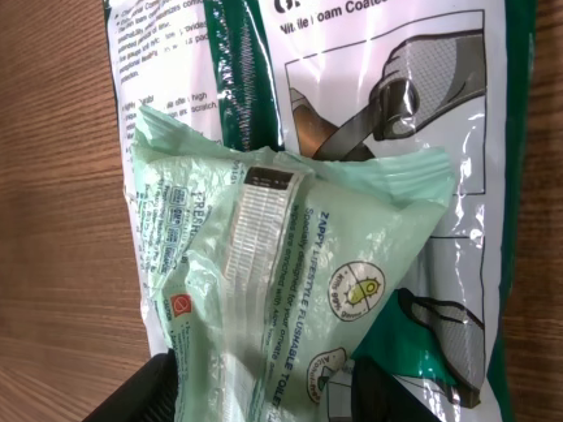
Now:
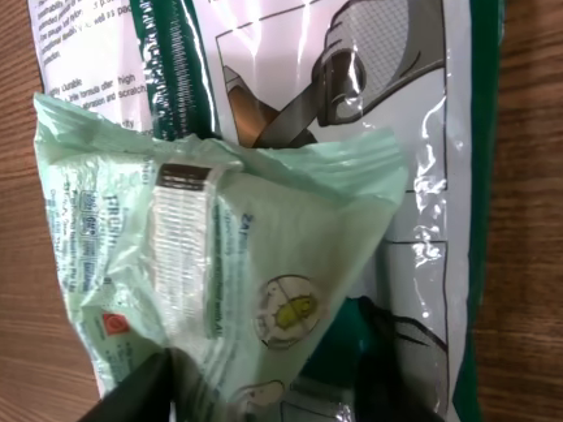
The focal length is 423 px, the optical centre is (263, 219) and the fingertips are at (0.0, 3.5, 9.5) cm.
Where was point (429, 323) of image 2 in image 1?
[469, 306]
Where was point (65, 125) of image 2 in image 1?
[158, 132]
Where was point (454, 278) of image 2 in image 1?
[489, 268]
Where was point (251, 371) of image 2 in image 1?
[320, 340]
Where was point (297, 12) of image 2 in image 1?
[358, 46]
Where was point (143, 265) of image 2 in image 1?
[221, 250]
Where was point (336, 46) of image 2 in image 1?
[393, 75]
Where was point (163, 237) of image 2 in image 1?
[244, 227]
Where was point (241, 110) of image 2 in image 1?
[304, 125]
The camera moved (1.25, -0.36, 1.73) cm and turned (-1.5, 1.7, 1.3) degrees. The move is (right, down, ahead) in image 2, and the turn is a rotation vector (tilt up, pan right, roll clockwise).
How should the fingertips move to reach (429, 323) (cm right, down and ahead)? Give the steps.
Same point in image 1: (469, 306)
Lens distortion: small
Corrected for the turn = (469, 306) rotated by (1.5, -1.7, -1.3) degrees = (454, 289)
Shift in y = 289 - 323 = -34 px
Pixels from centre = 289 - 219 = 70 px
Depth = (focal length · move down - pixels from centre · move ahead) / shift = (423 · (-0.36) - 70 · 1.73) / (-34) = (-152.28 - 121.1) / (-34) = -273.38 / (-34) = 8.0 cm
Right of the camera = (x - centre x) · depth / focal length = (429 - 263) · 8.0 / 423 = 3.1 cm
Down from the camera = (y - centre y) · depth / focal length = (323 - 219) · 8.0 / 423 = 2.0 cm
Offset = (right, down, depth) - fingertips = (3.1, 2.0, 8.0) - (0.0, 3.5, 9.5) = (3.1, -1.5, -1.5) cm
Between the fingers? no
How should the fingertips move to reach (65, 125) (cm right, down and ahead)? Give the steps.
Same point in image 1: (158, 132)
Lens distortion: small
Corrected for the turn = (158, 132) rotated by (1.5, -1.7, -1.3) degrees = (142, 122)
Shift in x = 142 - 65 = 77 px
Pixels from centre = 142 - 263 = -121 px
Depth = (focal length · move right - pixels from centre · move ahead) / shift = (423 · 1.25 - (-121) · 1.73) / 77 = (528.75 - (-209.33)) / 77 = 738.08 / 77 = 9.6 cm
Right of the camera = (x - centre x) · depth / focal length = (65 - 263) · 9.6 / 423 = -4.5 cm
Down from the camera = (y - centre y) · depth / focal length = (125 - 219) · 9.6 / 423 = -2.1 cm
Offset = (right, down, depth) - fingertips = (-4.5, -2.1, 9.6) - (0.0, 3.5, 9.5) = (-4.5, -5.6, 0.1) cm
Between the fingers? no
